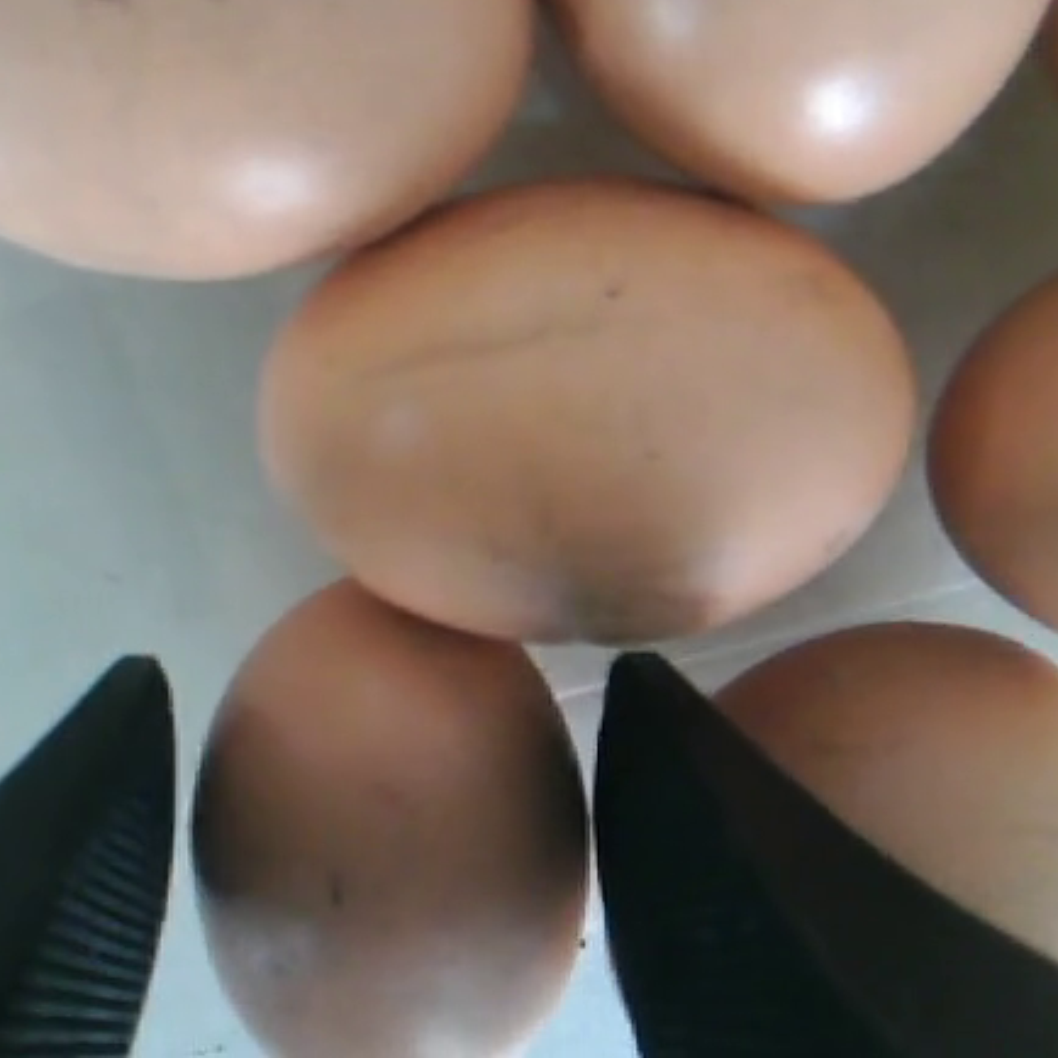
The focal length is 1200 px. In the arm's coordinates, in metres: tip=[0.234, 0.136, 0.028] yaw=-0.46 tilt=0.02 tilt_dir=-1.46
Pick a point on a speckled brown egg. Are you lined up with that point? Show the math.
Speckled brown egg: at (944, 739)
Spot straight below the gripper: (390, 740)
Error right in the image ≈ 0.049 m
Error up in the image ≈ 0.009 m
Image right, in the arm's axes = (cos(yaw), sin(yaw)) = (cos(-0.46), sin(-0.46)) = (0.896, -0.444)
Image up, in the arm's axes = (-sin(yaw), cos(yaw)) = (0.444, 0.896)
Move = error right × image right + error up × image up = 0.049 × (0.896, -0.444) + 0.009 × (0.444, 0.896) = (0.048, -0.014) m
Goal = tip + move = (0.234, 0.136) + (0.048, -0.014) = (0.282, 0.122) m
Distance to move = √(0.048² + (-0.014)²) = 0.050 m
Lined up (within 0.02 m)? 0.050 ≥ 0.02, so no
